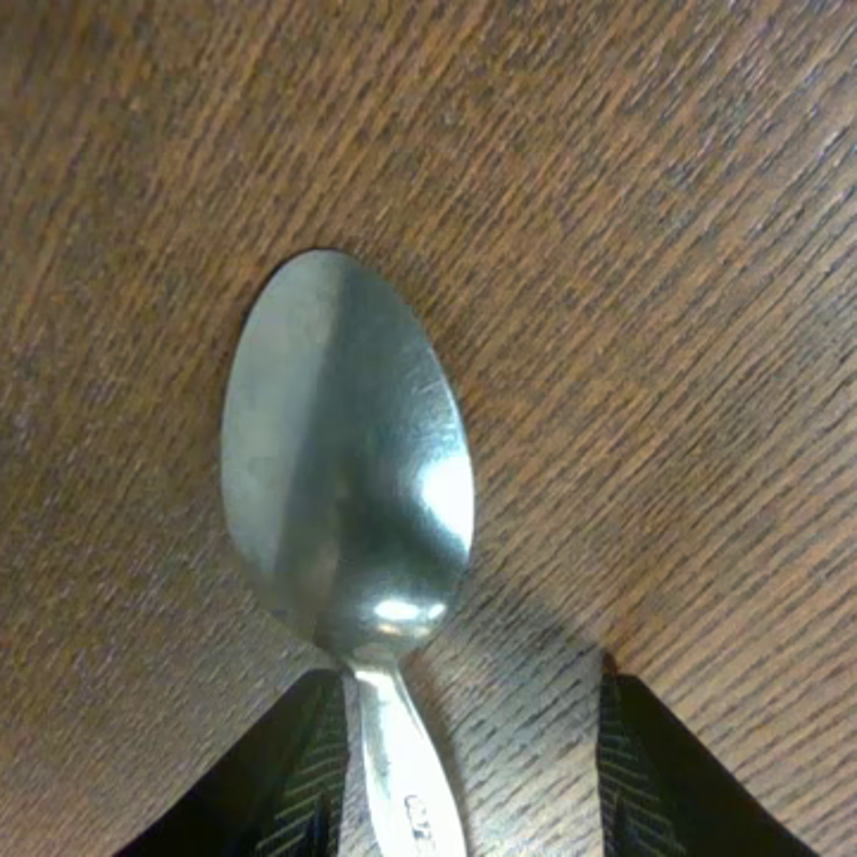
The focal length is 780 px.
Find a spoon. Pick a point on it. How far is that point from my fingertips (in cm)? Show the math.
Where the fingertips would meet: at (460, 709), depth ≈ 9.5 cm
Spoon: at (343, 448), depth ≈ 8.5 cm
Ahead = object depth - fingertip depth = 8.5 - 9.5 = -1.0 cm
Right of the fingertips ≈ -1.3 cm
Down from the fingertips ≈ -3.2 cm
Straight-line distance = sqrt(ahead^2 + right^2 + down^2) = sqrt((-1.0)^2 + (-1.3)^2 + (-3.2)^2) = 3.6 cm
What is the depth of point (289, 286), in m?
0.080
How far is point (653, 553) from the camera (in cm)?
8.9
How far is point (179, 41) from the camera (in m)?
0.072
